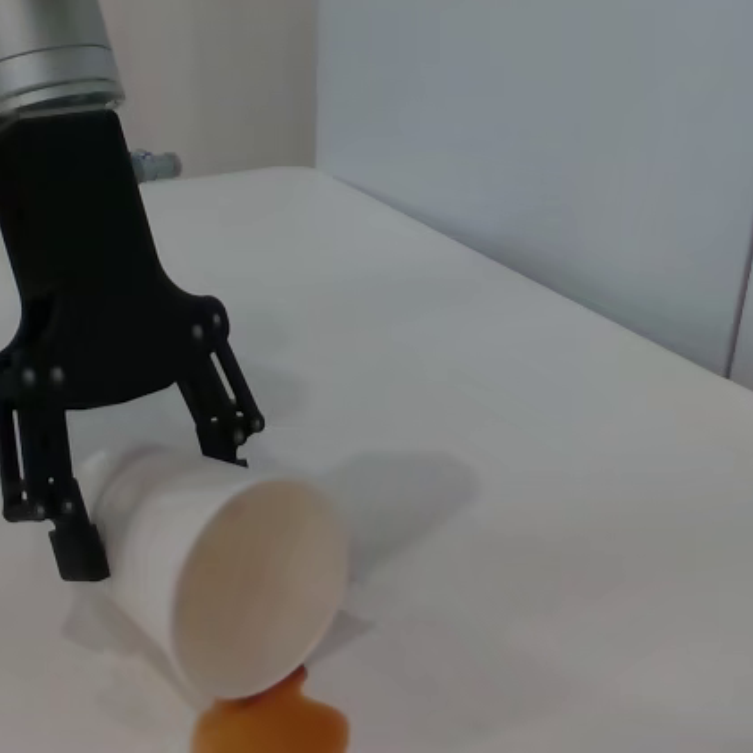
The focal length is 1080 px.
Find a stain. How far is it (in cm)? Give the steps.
Location: (276, 721)
Edges: (210, 710), (337, 710)
Size in pixels = 337 - 210 = 127 px
Real size: about 3.8 cm
Depth = focal length * real size / size in pixels = 1080 * 3.8 / 127 = 32.3 cm
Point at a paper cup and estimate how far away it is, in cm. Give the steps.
Location: (251, 617)
Edges: (108, 553), (338, 607)
Size in pixels = sqrt((338 - 108)^2 + (607 - 553)^2) = 236 px
Real size: about 7.2 cm
Depth = focal length * real size / size in pixels = 1080 * 7.2 / 236 = 32.9 cm
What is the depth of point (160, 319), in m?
0.308
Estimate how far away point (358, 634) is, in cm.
36.0
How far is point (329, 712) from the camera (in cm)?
32.3
